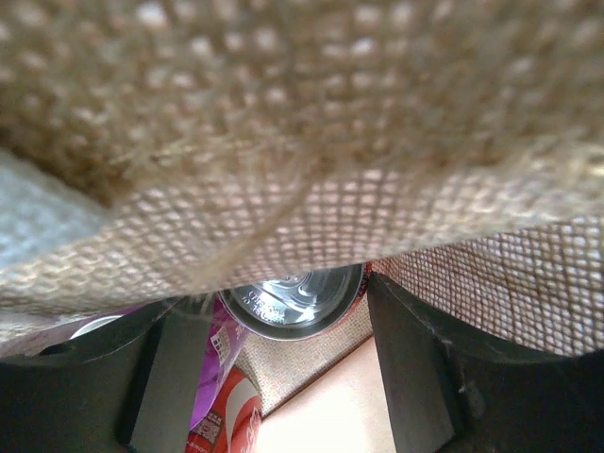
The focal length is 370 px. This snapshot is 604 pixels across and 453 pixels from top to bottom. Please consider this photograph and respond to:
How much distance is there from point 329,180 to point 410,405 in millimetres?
63

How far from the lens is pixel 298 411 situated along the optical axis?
24.9 cm

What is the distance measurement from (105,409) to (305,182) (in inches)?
2.03

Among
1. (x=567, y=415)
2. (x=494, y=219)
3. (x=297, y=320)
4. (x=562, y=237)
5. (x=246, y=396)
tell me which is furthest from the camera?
(x=246, y=396)

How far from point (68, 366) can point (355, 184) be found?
0.05 m

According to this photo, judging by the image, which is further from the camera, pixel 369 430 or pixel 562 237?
pixel 369 430

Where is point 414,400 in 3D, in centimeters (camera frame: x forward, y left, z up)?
(8.7, -2.8, -4.0)

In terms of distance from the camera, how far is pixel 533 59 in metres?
0.05

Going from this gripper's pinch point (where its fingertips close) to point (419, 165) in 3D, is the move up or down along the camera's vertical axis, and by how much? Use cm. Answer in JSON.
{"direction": "up", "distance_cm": 2.8}

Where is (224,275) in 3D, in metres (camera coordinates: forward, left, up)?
(0.089, 0.018, -0.011)

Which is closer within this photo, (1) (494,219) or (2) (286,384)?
(1) (494,219)

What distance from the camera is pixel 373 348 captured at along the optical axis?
247 mm

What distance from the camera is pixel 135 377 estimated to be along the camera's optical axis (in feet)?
0.24

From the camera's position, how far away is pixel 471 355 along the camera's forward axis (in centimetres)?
6.1

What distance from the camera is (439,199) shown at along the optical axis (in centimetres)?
6.6

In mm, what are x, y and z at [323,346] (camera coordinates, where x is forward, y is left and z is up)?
(248, -18, -78)

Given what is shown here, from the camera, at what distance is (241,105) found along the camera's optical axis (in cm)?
5.1

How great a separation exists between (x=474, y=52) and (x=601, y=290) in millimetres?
97

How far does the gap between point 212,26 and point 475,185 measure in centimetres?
4.8

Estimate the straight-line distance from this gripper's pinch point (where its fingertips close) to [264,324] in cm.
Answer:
2.3

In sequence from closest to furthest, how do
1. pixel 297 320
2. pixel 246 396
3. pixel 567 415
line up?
pixel 567 415, pixel 297 320, pixel 246 396

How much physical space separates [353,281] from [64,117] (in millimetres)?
116

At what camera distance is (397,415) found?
0.10 m

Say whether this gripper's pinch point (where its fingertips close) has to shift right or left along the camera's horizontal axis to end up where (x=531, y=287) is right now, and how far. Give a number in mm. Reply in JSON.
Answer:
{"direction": "right", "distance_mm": 82}

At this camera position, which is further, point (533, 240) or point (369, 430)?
point (369, 430)

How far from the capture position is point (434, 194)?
65mm

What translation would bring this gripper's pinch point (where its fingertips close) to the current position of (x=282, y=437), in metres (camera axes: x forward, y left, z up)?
(0.100, 0.007, -0.122)
